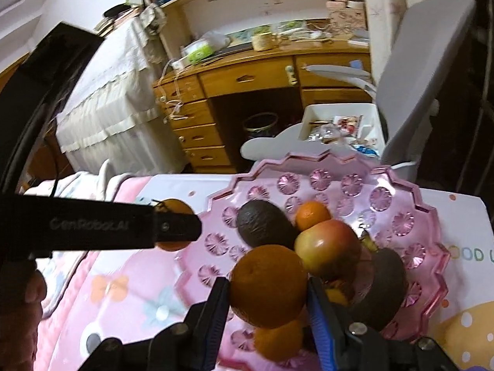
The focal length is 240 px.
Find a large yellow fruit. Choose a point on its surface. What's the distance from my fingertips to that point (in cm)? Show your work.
Where the fingertips would meet: pixel (269, 286), depth ~ 12.9 cm
Large yellow fruit: pixel (328, 249), depth ~ 21.9 cm
Ahead = object depth - fingertip depth = 21.9 - 12.9 = 9.0 cm
Right of the fingertips ~ 5.6 cm
Down from the fingertips ~ -1.0 cm
Total distance = sqrt(ahead**2 + right**2 + down**2) = sqrt(9.0**2 + 5.6**2 + (-1.0)**2) = 10.6 cm
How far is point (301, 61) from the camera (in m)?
0.813
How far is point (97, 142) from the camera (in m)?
1.396
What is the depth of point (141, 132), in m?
1.257
